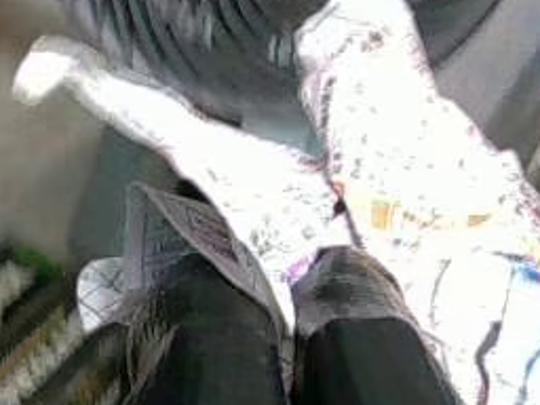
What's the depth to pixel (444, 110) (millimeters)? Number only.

140

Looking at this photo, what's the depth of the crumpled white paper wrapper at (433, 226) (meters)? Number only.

0.125

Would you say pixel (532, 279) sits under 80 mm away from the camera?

No

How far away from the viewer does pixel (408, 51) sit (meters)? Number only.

0.145

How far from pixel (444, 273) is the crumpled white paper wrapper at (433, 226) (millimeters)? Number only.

8

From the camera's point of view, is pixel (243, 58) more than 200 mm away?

Yes

